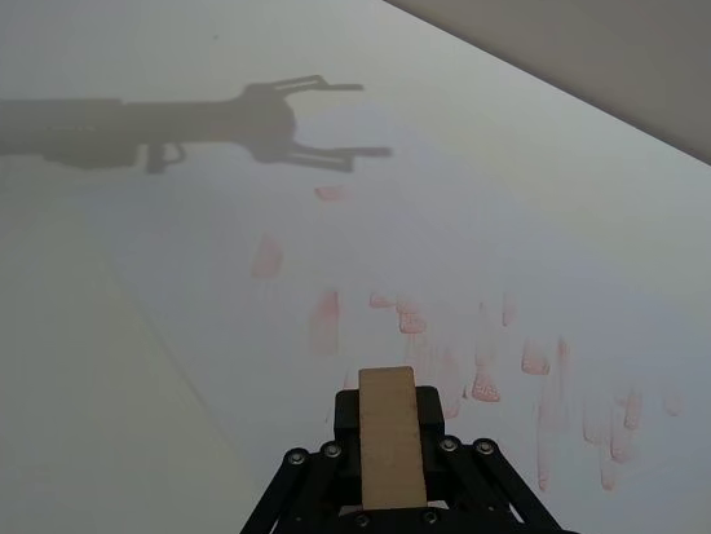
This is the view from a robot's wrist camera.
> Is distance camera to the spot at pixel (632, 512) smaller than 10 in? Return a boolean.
True
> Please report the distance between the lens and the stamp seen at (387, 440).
The distance from the camera to the stamp seen at (387, 440) comes out to 5.6 in.
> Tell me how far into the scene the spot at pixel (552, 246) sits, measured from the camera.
Relative to the camera, the spot at pixel (552, 246) sits at a depth of 10.9 in.
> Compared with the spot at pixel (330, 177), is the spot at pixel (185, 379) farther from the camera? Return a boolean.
False
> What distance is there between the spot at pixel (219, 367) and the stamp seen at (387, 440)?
The actual distance between the spot at pixel (219, 367) and the stamp seen at (387, 440) is close to 3.9 in.
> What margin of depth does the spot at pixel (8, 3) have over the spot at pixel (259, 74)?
Measured from the camera, the spot at pixel (8, 3) sits behind the spot at pixel (259, 74) by 2.4 in.
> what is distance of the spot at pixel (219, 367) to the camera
The spot at pixel (219, 367) sits 8.5 in from the camera.
